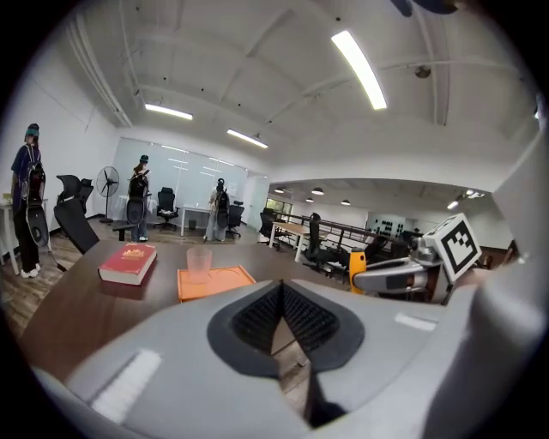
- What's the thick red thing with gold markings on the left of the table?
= It's a red hardcover book.
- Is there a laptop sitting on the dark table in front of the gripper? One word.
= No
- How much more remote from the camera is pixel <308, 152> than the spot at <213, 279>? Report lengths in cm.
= 329
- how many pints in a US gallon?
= There are 8 US pints in a US gallon.
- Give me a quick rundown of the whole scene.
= A gripper with dark ribbed fingers is held over a dark tabletop with a red book, a pinkish translucent cup and a flat orange tray on it. Behind it is an open office with black chairs, desks, a standing fan and a few people standing with gear on. Strip lights hang from a white ceiling, and a white block with a black square marker is on the right.
